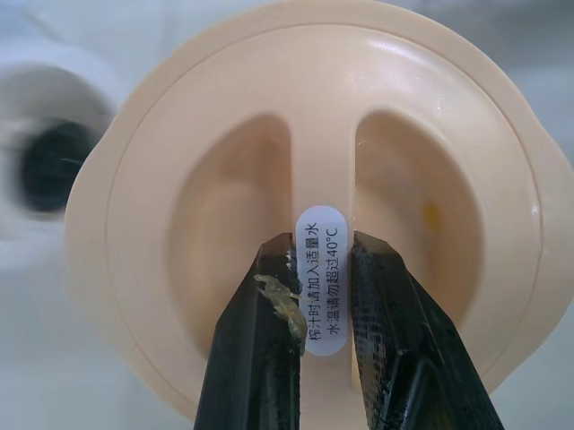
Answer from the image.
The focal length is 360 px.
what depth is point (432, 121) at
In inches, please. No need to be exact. Around 4 in.
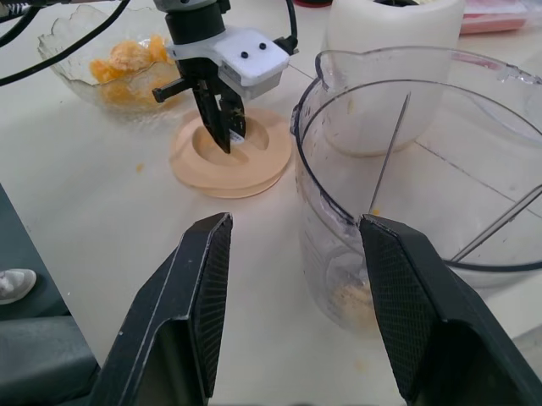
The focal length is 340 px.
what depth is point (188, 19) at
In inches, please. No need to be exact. Around 10 in.
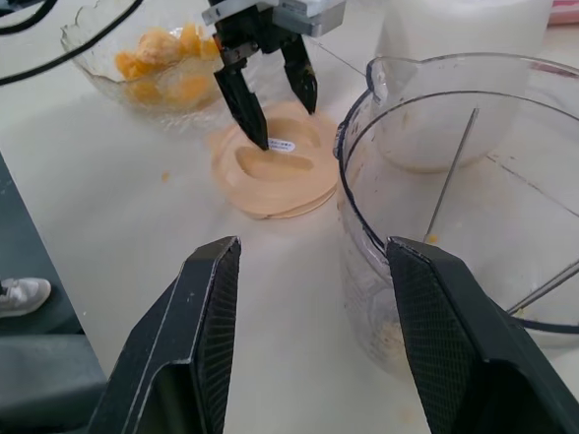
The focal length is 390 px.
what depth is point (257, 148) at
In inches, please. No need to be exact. Around 14 in.
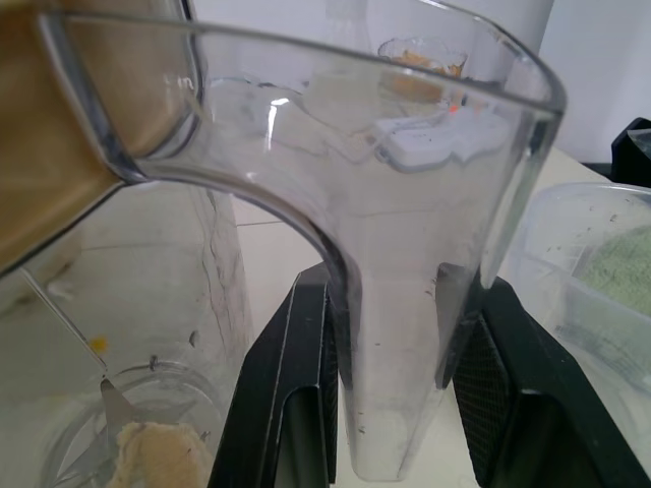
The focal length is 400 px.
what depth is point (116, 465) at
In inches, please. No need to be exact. Around 5 in.
